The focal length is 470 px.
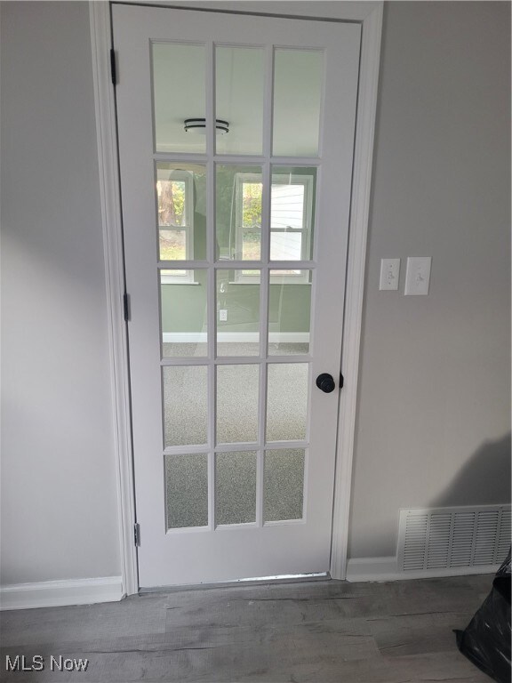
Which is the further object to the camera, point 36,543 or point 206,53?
point 36,543

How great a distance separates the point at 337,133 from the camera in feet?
5.18

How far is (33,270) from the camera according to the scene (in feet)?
5.12

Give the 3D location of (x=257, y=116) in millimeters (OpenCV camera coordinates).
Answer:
(4, -756, 1567)

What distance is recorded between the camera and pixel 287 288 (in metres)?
1.70

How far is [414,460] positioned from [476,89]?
139cm

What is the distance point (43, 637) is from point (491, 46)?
2.60m

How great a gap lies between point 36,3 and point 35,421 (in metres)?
1.34

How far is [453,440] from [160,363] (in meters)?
1.22

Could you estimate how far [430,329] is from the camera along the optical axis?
1.78 m

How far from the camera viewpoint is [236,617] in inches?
70.0

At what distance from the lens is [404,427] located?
1.86m

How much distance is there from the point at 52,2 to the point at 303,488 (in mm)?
1870

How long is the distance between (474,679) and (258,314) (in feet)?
4.68

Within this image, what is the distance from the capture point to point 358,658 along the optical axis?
63.6 inches

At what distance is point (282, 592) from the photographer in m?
1.90

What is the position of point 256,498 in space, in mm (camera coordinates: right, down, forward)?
(2, 632, 1873)

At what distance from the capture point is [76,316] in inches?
63.5

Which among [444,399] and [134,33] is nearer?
[134,33]

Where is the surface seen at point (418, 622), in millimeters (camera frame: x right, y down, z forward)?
(619, 1070, 1774)

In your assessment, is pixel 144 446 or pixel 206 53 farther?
pixel 144 446
